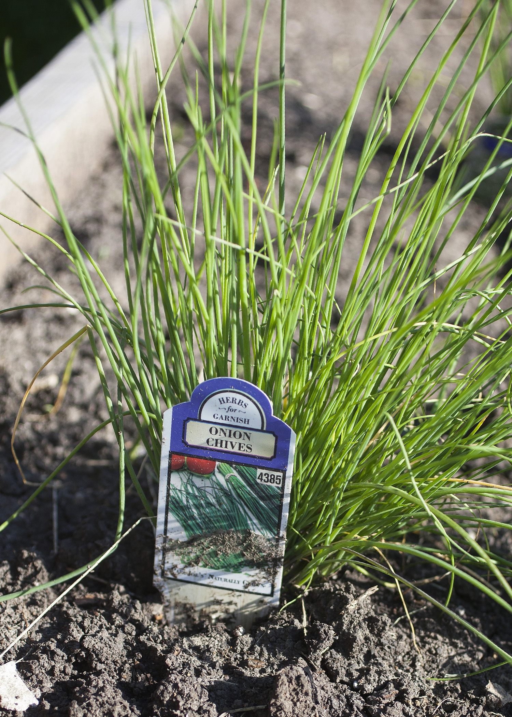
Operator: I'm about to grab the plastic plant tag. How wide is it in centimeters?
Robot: 5.8 centimetres.
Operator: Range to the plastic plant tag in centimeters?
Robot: 40.0 centimetres.
